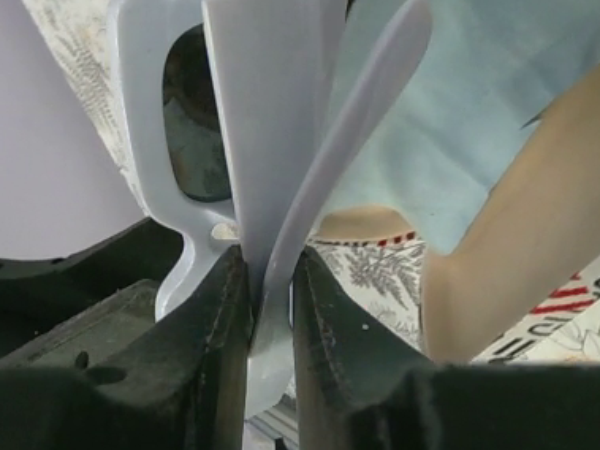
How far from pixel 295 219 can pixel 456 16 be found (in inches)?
3.26

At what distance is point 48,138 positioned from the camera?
2.120 ft

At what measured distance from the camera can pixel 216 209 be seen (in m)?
0.123

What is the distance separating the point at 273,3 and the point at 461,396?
0.076m

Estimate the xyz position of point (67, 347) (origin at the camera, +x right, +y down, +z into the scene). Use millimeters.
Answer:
(-71, 37, 188)

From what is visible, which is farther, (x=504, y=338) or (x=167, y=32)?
(x=504, y=338)

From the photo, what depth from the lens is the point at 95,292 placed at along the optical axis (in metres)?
0.274

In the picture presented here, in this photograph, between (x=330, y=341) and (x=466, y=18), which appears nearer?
(x=330, y=341)

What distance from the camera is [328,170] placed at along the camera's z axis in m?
0.114

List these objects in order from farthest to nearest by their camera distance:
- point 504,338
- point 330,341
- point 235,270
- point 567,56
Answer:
point 504,338 → point 567,56 → point 235,270 → point 330,341

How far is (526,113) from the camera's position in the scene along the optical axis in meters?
0.161

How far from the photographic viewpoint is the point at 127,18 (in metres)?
0.093

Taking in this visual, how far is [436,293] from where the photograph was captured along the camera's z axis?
23.9cm

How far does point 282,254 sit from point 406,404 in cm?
8.5

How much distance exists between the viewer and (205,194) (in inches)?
4.78

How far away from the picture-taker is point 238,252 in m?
0.138

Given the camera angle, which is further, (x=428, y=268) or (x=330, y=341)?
(x=428, y=268)

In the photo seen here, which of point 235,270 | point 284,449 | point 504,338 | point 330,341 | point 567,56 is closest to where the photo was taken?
point 330,341

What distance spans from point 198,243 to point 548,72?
9.4cm

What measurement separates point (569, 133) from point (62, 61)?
50.4 centimetres

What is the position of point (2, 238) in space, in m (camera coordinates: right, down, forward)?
(-0.308, 0.014, 0.629)

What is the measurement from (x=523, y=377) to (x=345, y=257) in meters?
0.297

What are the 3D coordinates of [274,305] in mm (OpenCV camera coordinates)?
(-5, 16, 129)
